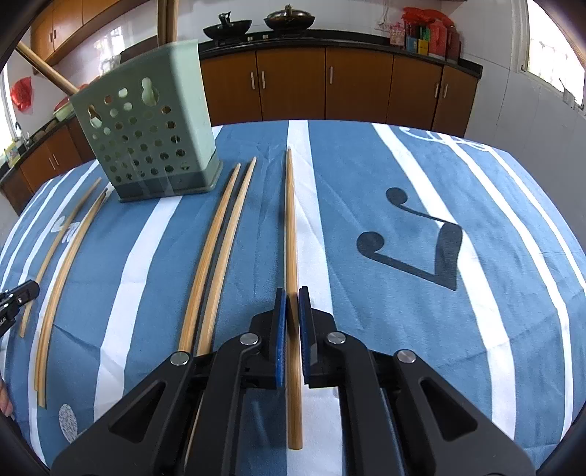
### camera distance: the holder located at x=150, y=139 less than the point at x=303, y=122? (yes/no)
Yes

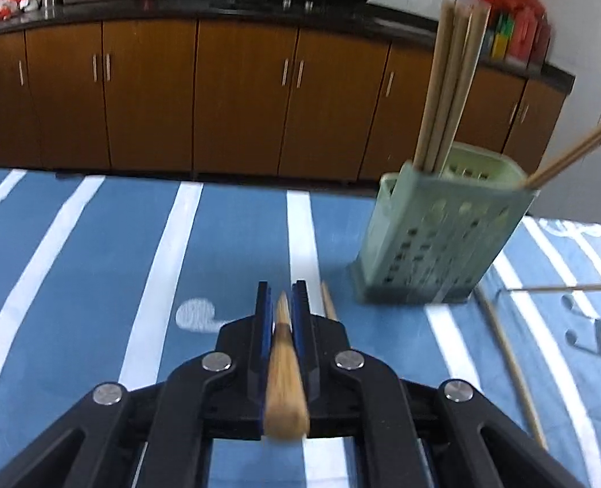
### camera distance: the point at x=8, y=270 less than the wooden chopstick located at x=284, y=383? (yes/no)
No

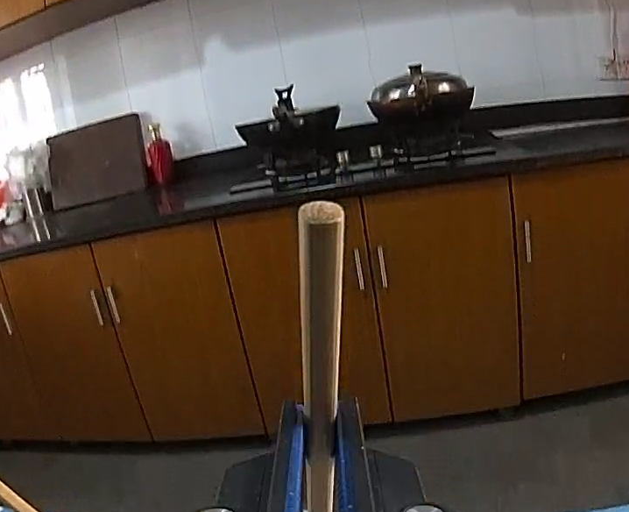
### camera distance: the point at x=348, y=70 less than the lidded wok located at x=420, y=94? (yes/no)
No

